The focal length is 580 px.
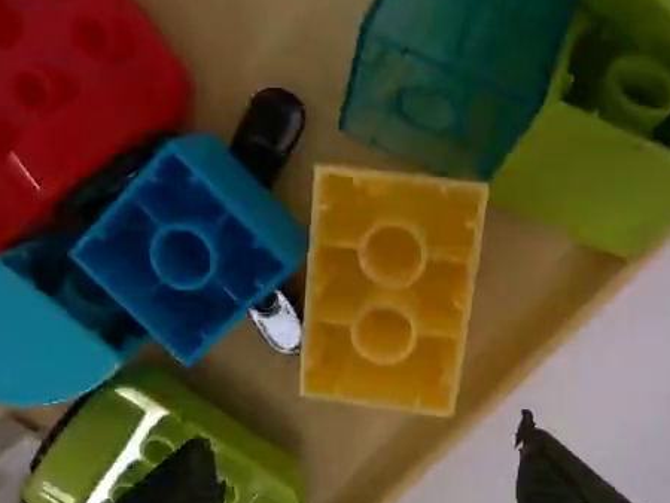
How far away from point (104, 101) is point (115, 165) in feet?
0.044

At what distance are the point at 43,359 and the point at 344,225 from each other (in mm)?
66

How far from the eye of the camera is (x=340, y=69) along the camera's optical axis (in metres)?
0.123

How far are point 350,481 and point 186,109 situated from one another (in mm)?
101

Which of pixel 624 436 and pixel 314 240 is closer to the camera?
pixel 314 240

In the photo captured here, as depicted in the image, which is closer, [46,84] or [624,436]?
[46,84]

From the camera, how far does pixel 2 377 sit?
0.121 m

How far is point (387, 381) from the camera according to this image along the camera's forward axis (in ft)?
0.386

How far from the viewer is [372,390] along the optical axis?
0.387 feet

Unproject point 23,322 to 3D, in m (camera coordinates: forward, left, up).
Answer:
(0.117, 0.061, -0.014)

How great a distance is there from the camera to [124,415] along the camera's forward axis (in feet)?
0.428

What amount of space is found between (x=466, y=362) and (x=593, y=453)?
0.042 metres

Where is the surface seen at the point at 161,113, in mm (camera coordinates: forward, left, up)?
(113, 33, 26)

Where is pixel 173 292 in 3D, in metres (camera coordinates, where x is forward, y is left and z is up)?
(0.117, 0.032, -0.008)

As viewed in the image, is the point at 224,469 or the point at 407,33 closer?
the point at 407,33

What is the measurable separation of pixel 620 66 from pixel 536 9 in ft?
0.056

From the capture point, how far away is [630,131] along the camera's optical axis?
91mm

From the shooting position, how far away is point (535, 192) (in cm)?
10.8

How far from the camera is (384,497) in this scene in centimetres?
14.5

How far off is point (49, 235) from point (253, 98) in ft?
0.170

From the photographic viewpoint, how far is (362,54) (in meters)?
0.106
